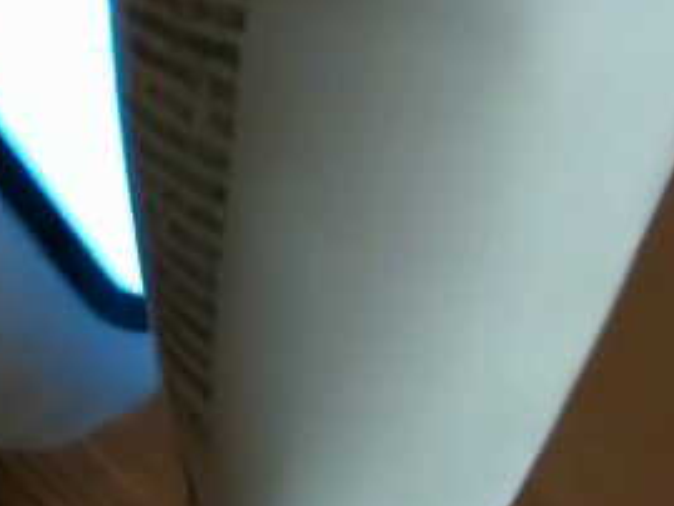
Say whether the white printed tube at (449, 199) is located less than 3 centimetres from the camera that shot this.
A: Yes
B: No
B
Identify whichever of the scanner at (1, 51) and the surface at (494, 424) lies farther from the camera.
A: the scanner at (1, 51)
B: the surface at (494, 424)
A
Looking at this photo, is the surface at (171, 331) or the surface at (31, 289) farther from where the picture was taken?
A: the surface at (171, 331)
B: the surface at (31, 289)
B
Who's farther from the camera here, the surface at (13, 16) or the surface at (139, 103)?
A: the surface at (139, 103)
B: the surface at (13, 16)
B
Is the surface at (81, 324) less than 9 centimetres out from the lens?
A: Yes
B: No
B
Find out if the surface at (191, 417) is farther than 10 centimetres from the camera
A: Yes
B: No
B
